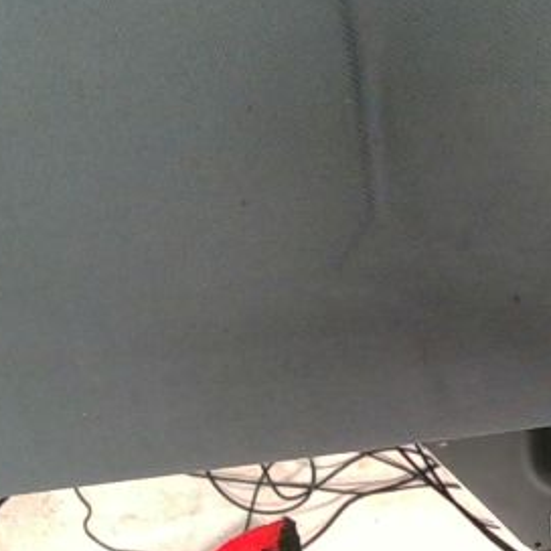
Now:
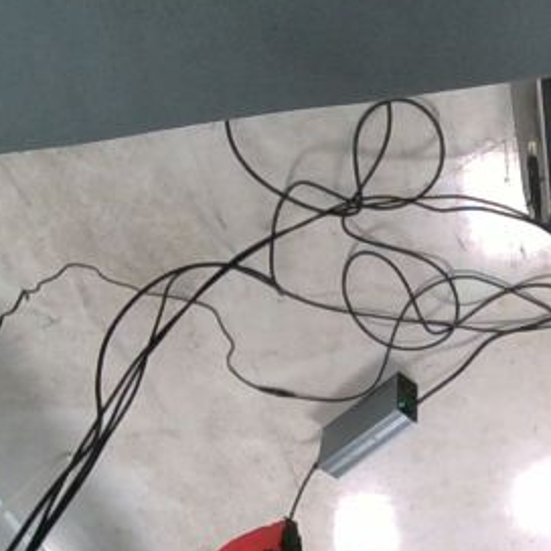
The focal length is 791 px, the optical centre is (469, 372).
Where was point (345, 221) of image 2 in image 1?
hidden
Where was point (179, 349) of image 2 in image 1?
[33, 515]
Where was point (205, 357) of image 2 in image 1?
[61, 522]
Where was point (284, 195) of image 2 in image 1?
hidden
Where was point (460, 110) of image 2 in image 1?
hidden
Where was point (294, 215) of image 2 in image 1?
hidden
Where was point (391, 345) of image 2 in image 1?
[252, 508]
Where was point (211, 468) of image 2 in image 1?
out of view
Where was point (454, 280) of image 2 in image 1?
hidden
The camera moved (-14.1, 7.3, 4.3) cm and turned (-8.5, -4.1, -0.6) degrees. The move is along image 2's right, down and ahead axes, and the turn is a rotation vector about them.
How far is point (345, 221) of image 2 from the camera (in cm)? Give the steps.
Match in image 1: hidden, so can't triangulate
Estimated depth: about 119.5 cm
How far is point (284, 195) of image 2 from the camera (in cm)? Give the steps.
Match in image 1: hidden, so can't triangulate
Estimated depth: about 115.8 cm
